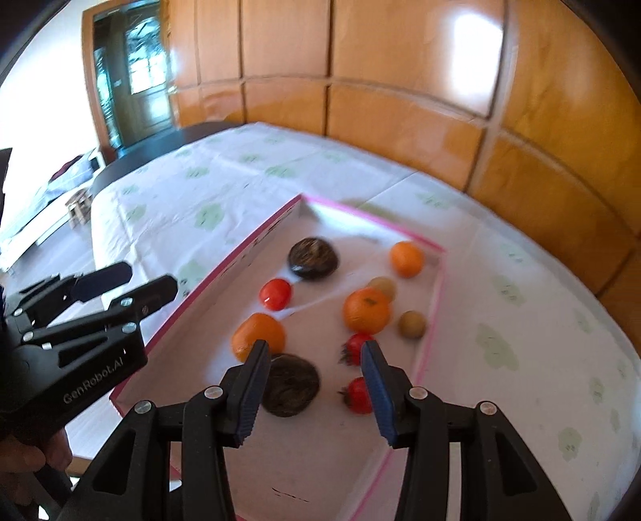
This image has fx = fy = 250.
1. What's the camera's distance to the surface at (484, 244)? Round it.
30 cm
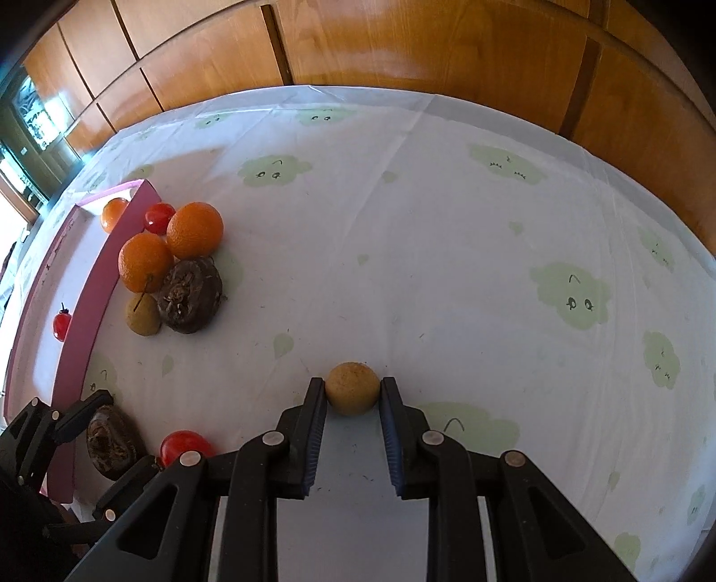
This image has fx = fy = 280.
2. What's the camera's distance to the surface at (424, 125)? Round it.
20 cm
